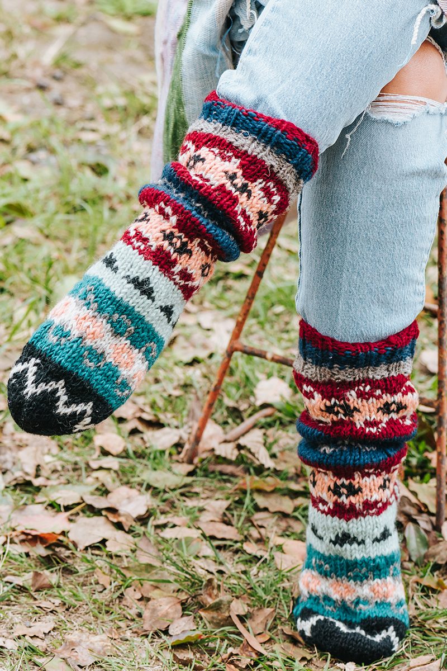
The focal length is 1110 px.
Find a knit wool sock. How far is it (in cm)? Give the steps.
Pixel: (352, 490)
Opposite edges: (350, 658), (355, 345)
Apparent size = √((355 − 350)² + (658 − 345)²) = 313 px
True size ≈ 31.9 cm
Depth = focal length × true size / apparent size = 1110 × 31.9 / 313 = 113.1 cm
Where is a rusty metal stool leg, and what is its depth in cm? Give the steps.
Pixel: (238, 345)
Opposite edges: (191, 462), (284, 214)
Apparent size = √((284 − 191)² + (462 − 214)²) = 265 px
True size ≈ 33.2 cm
Depth = focal length × true size / apparent size = 1110 × 33.2 / 265 = 139.1 cm
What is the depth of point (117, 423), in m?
1.517
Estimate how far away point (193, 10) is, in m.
1.122
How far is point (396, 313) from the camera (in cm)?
107.8
